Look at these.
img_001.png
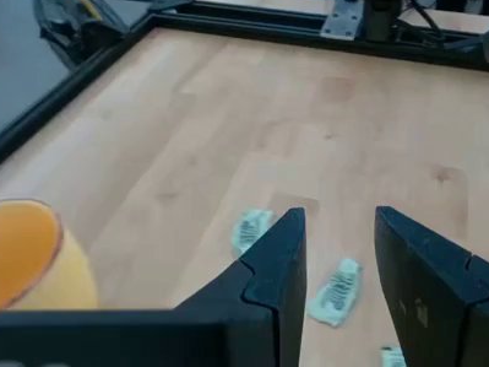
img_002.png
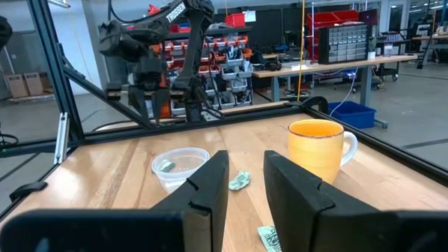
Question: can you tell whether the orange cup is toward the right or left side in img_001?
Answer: left

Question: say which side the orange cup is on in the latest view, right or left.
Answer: right

